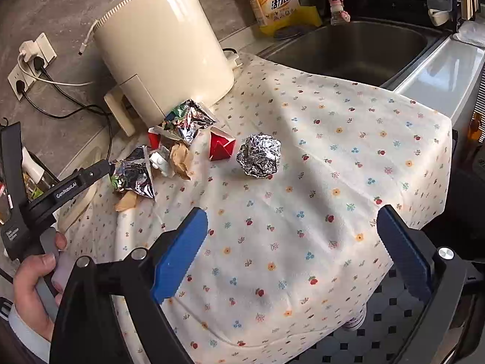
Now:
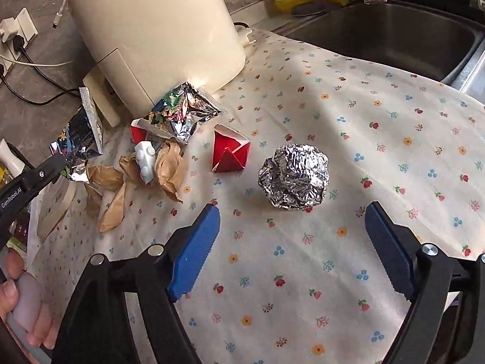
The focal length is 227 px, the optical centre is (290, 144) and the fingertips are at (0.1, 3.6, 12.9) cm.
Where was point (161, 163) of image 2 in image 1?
[174, 155]
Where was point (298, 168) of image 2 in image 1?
[258, 147]
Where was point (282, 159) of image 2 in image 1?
[249, 143]
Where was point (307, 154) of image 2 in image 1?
[264, 139]
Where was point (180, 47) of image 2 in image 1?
[184, 73]
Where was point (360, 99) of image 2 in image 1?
[309, 105]
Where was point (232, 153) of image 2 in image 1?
[223, 146]
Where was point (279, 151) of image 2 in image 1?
[247, 138]
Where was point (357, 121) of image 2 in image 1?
[305, 120]
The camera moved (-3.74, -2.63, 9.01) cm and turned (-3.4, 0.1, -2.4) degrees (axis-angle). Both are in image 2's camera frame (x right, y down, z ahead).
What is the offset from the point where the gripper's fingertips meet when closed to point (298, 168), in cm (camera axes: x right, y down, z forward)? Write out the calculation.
Match in image 1: (258, 147)
Lens distortion: small
Without the rotation = (258, 147) rotated by (3.4, -0.1, 2.4) degrees = (258, 132)
Shift in x = 258 - 298 = -40 px
Pixels from centre = 258 - 290 = -32 px
Depth = (focal length * move right - pixels from centre * move ahead) / shift = (227 * (-3.74) - (-32) * 9.01) / (-40) = (-848.98 - (-288.32)) / (-40) = -560.66 / (-40) = 14.0 cm
Right of the camera = (x - centre x) * depth / focal length = (298 - 290) * 14.0 / 227 = 0.5 cm
Down from the camera = (y - centre y) * depth / focal length = (168 - 144) * 14.0 / 227 = 1.5 cm
Offset = (right, down, depth) - fingertips = (0.5, 1.5, 14.0) - (0.1, 3.6, 12.9) = (0.4, -2.1, 1.1) cm
Between the fingers? no
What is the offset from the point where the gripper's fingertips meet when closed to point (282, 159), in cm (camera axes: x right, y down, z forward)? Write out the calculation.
Match in image 1: (249, 143)
Lens distortion: small
Without the rotation = (249, 143) rotated by (3.4, -0.1, 2.4) degrees = (249, 128)
Shift in x = 249 - 282 = -33 px
Pixels from centre = 249 - 290 = -41 px
Depth = (focal length * move right - pixels from centre * move ahead) / shift = (227 * (-3.74) - (-41) * 9.01) / (-33) = (-848.98 - (-369.41)) / (-33) = -479.57 / (-33) = 14.5 cm
Right of the camera = (x - centre x) * depth / focal length = (282 - 290) * 14.5 / 227 = -0.5 cm
Down from the camera = (y - centre y) * depth / focal length = (159 - 144) * 14.5 / 227 = 1.0 cm
Offset = (right, down, depth) - fingertips = (-0.5, 1.0, 14.5) - (0.1, 3.6, 12.9) = (-0.6, -2.6, 1.6) cm
Between the fingers? no
